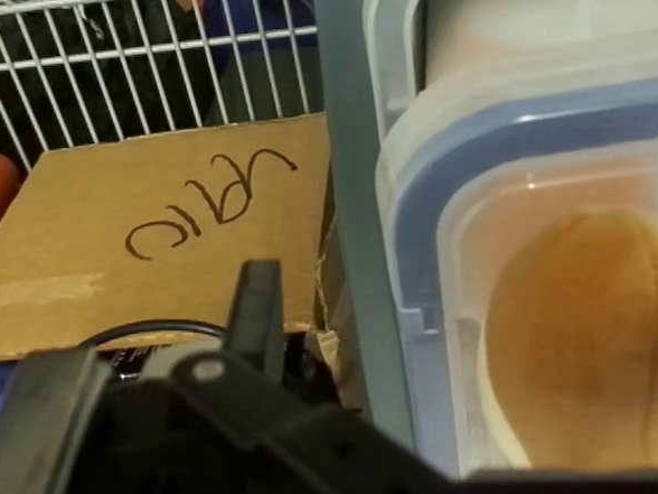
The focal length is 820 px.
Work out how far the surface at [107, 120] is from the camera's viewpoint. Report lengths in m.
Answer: 0.606
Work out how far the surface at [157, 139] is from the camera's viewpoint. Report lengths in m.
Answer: 0.584
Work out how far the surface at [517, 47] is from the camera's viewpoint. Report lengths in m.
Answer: 0.223
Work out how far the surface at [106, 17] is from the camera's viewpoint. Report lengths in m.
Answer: 0.545
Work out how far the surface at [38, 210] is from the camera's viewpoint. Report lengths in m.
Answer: 0.550
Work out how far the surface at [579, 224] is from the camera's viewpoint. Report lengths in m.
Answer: 0.177
